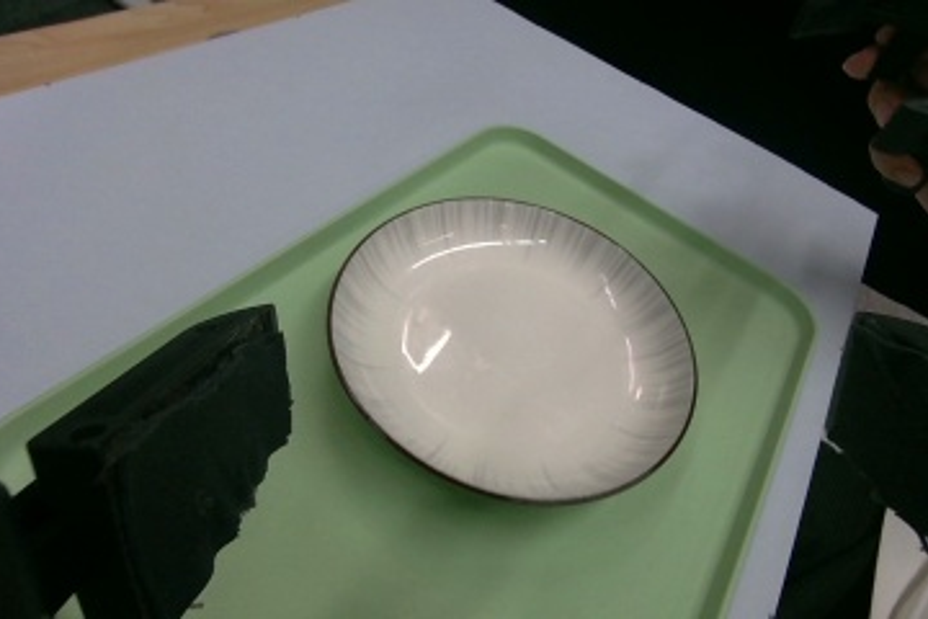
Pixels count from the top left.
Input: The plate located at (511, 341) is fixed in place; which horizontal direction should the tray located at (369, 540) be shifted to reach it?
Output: Right.
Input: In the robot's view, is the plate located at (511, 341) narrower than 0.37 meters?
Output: Yes.
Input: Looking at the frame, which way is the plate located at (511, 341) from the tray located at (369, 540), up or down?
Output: Up.
